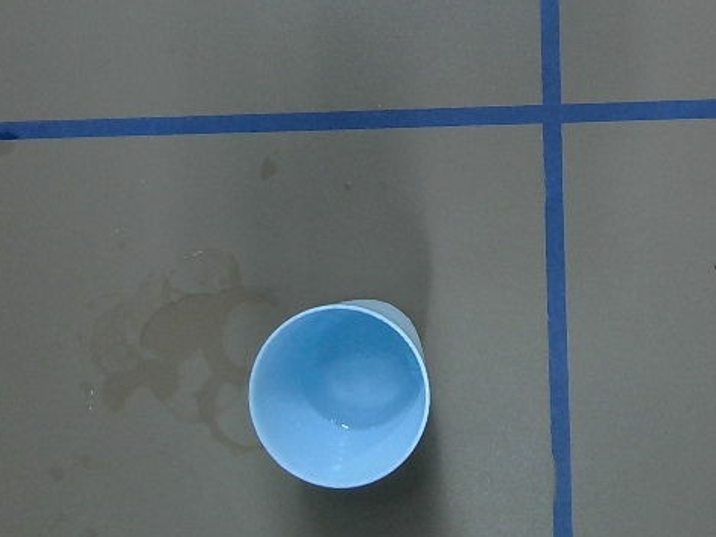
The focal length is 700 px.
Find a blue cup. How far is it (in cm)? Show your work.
Location: (339, 382)
Opposite edges: (321, 306), (357, 485)
Span in the image = √((357 - 321)² + (485 - 306)²) = 183 px
True span ≈ 8.9 cm
Depth = focal length × true span / span in the image = 700 × 8.9 / 183 = 34.0 cm
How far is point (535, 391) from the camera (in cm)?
37.5
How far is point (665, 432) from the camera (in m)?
0.371
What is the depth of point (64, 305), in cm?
39.0
